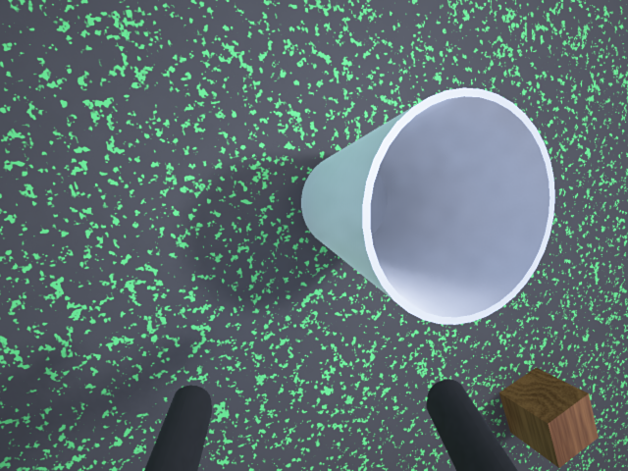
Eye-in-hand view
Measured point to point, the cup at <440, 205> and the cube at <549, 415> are 0.200 m apart.
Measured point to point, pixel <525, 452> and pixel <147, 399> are 0.332 m apart.
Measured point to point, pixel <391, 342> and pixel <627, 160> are 0.276 m apart.
